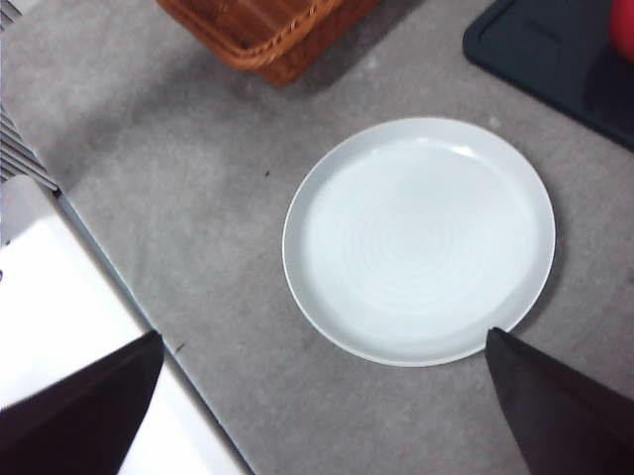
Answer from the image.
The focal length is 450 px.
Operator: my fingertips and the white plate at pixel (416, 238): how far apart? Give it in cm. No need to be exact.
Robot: 21 cm
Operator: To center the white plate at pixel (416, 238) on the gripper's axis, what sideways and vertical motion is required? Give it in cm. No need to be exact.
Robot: right by 7 cm, then down by 5 cm
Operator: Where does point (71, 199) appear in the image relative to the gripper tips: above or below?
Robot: above
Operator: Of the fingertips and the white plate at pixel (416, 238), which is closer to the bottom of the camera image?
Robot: the fingertips
